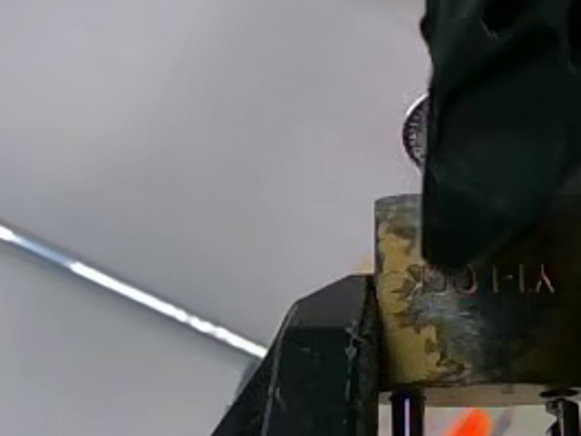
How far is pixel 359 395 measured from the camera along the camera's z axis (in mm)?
71

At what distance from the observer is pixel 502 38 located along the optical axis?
79 mm

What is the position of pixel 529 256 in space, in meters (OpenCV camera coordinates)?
(0.026, 0.004, 0.092)

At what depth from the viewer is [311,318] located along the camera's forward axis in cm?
8.3

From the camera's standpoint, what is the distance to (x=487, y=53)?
0.08m

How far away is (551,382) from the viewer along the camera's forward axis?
0.09 metres

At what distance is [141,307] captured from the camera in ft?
3.45

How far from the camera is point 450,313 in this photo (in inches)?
3.67

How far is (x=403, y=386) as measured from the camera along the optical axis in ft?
0.31

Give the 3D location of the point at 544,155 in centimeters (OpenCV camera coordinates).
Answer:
(2.4, -0.6, 8.1)

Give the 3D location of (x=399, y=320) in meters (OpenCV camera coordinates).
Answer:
(0.012, 0.011, 0.095)

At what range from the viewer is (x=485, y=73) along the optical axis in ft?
0.28
